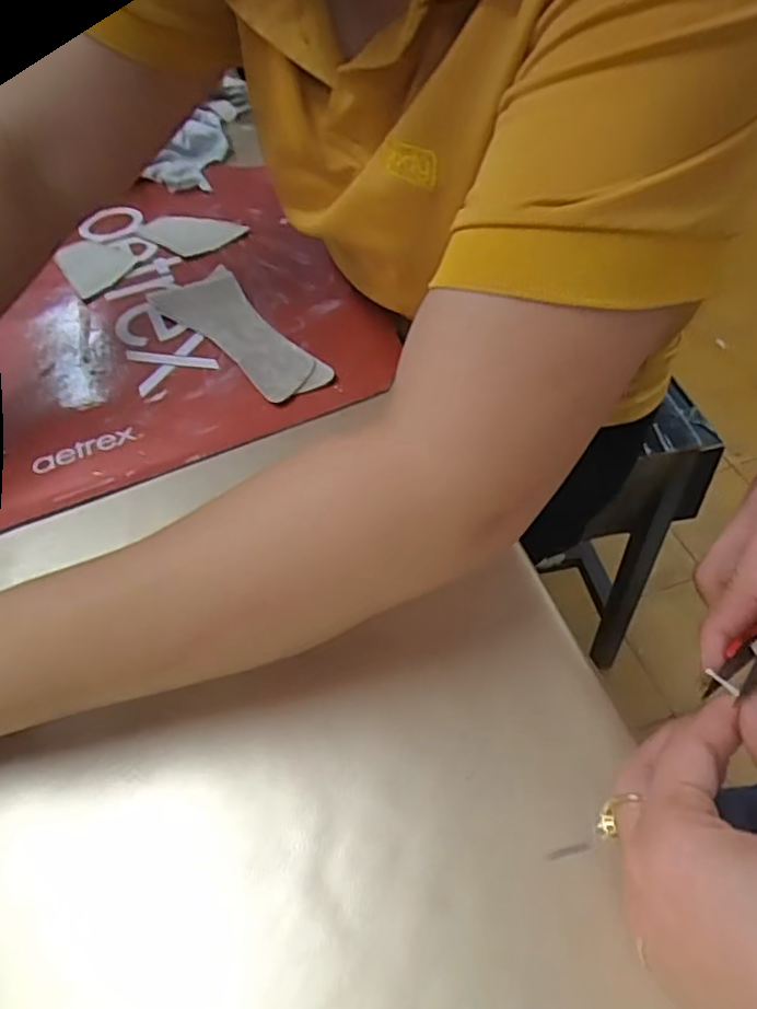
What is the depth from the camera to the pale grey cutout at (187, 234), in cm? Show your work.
Opposite edges: (138, 233), (248, 233)
Physical size across the view ≈ 9.3 cm
Size in pixels = 248 − 138 = 110 px
Focal length ≈ 670 px
Distance from the camera = focal length × physical size ÷ size in pixels = 670 × 9.3 ÷ 110 = 56.6 cm
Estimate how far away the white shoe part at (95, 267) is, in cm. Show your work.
Opposite edges: (68, 282), (126, 244)
Physical size across the view ≈ 5.7 cm
Size in pixels = √((126 − 68)² + (282 − 244)²) = 69 px
Distance from the camera = focal length × physical size ÷ size in pixels = 670 × 5.7 ÷ 69 = 55.3 cm
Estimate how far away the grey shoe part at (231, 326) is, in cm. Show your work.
Opposite edges: (150, 297), (334, 377)
Physical size across the view ≈ 14.0 cm
Size in pixels = √((334 − 150)² + (377 − 297)²) = 201 px
Distance from the camera = focal length × physical size ÷ size in pixels = 670 × 14.0 ÷ 201 = 46.7 cm
